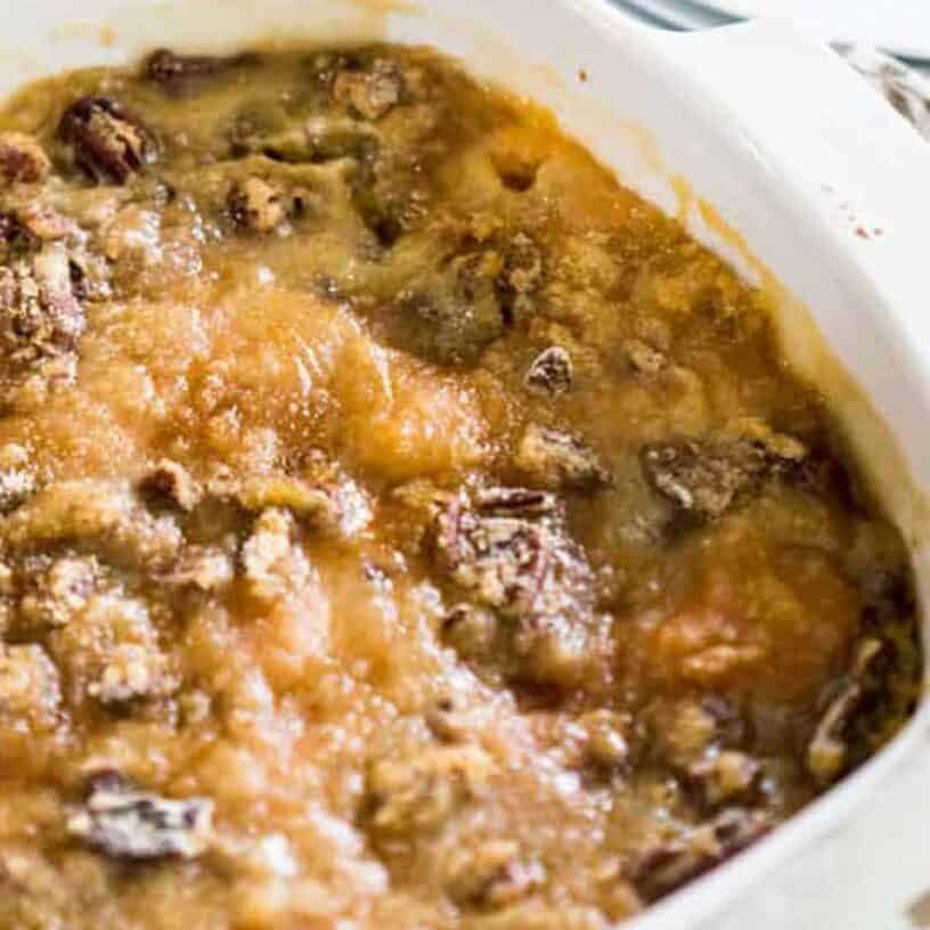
Q: Can you tell me which is farther away, point 60,96 or point 94,763?
A: Point 60,96
Q: Measure the straight-line distance from the pecan half at 718,470 to point 60,96. Spell it out.
A: One hundred forty millimetres
Q: Work out how far the pecan half at 718,470 is from the camera's viewpoint. Spell it out.
A: Four hundred thirty millimetres
Q: So how far away from us is point 10,585 in this picture? Spell it out.
A: Four hundred twenty-two millimetres
Q: So how far away from us is point 829,732 in this picture? Spell it out.
A: Three hundred ninety-seven millimetres
